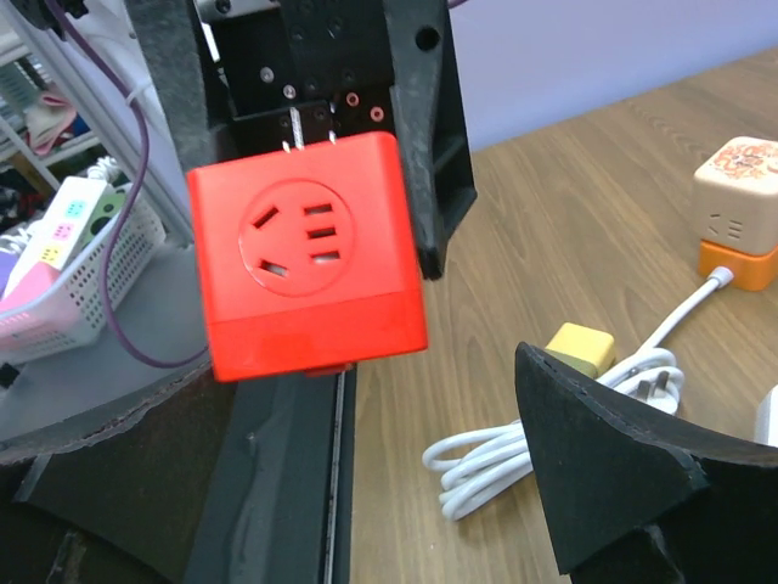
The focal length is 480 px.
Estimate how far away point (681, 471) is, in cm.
6.3
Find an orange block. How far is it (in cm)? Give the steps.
Pixel: (311, 279)
Endpoints: (287, 152), (325, 370)
Apparent size = sqrt((325 - 287)^2 + (370 - 152)^2) = 221 px
Physical size ≈ 6.1 cm
Distance from the camera = focal length * physical size / apparent size = 480 * 6.1 / 221 = 13.2 cm
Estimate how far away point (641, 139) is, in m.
0.550
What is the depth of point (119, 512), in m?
0.086
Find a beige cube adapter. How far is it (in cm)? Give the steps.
Pixel: (736, 185)
Endpoints: (734, 139), (734, 250)
Apparent size = 250 - 139 = 111 px
Physical size ≈ 7.8 cm
Distance from the camera = focal length * physical size / apparent size = 480 * 7.8 / 111 = 33.7 cm
